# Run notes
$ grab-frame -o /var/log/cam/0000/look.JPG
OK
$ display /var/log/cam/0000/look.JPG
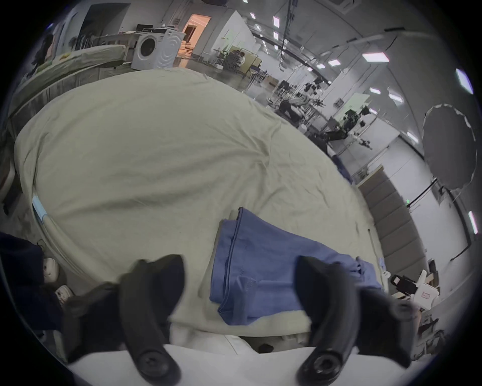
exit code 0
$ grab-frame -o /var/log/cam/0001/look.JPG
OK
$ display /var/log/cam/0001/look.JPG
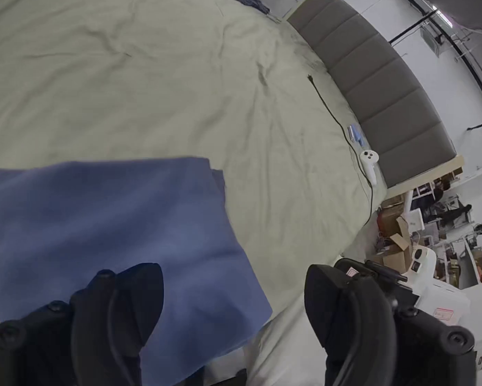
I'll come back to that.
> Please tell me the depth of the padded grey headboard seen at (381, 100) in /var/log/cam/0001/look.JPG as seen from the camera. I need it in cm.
63.6 cm
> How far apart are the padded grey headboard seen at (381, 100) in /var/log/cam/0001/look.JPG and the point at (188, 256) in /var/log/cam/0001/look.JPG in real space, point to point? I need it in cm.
91.8 cm
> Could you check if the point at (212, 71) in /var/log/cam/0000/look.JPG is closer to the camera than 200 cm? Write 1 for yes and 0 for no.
0
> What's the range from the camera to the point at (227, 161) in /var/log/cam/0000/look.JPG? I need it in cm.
30.7 cm
